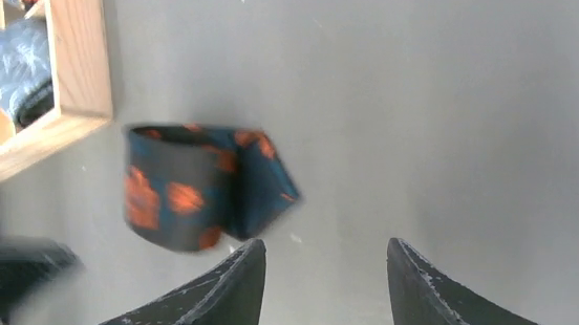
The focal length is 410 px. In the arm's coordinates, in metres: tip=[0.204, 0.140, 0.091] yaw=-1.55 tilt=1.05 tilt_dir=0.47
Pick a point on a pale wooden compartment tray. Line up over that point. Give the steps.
Pale wooden compartment tray: at (70, 4)
Where the gripper would land: (425, 232)
Error right in the image ≈ -0.332 m
Error up in the image ≈ 0.199 m
Image right, in the arm's axes = (cos(yaw), sin(yaw)) = (cos(-1.55), sin(-1.55)) = (0.021, -1.000)
Image up, in the arm's axes = (-sin(yaw), cos(yaw)) = (1.000, 0.021)
Move = error right · image right + error up · image up = -0.332 · (0.021, -1.000) + 0.199 · (1.000, 0.021) = (0.192, 0.336) m
Target = tip + move = (0.204, 0.140) + (0.192, 0.336) = (0.396, 0.476) m
Length of the move = √(0.192² + 0.336²) = 0.387 m
Lined up before moving (within 0.02 m)? 0.387 ≥ 0.02, so no
